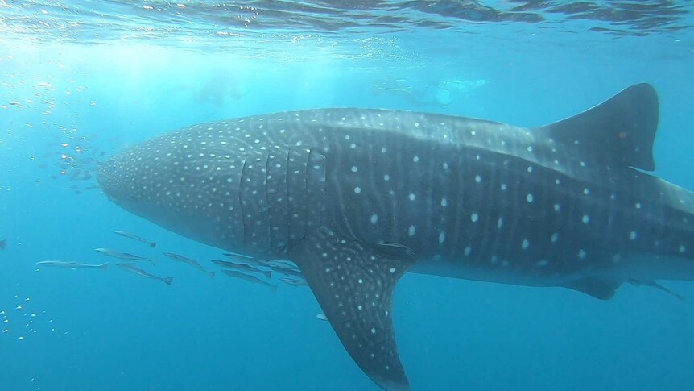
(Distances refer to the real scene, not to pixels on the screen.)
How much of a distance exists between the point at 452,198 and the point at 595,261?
1.66 m

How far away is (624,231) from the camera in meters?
4.34

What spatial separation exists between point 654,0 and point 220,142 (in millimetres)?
11146

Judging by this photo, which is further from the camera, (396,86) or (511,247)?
(396,86)

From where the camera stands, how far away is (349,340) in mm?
3635

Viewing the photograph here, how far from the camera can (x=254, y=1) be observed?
11242 mm

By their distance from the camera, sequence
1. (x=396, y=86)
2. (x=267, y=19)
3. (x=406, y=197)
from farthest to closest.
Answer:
(x=396, y=86), (x=267, y=19), (x=406, y=197)

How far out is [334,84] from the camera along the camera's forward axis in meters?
57.0

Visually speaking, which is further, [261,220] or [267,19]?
[267,19]

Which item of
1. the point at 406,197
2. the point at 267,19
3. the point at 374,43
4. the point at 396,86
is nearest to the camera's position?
the point at 406,197

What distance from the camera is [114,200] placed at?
482 cm

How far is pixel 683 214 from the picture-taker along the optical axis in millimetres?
4324

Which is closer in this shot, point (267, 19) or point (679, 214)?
point (679, 214)

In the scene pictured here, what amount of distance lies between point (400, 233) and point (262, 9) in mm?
10096

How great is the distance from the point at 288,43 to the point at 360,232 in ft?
58.2

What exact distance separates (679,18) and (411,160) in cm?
1275

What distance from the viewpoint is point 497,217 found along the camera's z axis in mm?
4219

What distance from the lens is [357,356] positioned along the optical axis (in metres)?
3.59

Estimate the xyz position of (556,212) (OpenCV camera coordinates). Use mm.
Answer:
(1988, 160, 4254)

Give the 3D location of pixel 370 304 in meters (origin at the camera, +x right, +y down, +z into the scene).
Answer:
(0.20, 0.92, 3.81)

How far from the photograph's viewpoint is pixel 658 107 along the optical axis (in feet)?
14.0

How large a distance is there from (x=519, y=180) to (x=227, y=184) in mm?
2767

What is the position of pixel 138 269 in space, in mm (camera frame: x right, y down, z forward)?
(-3528, 1255, 7605)
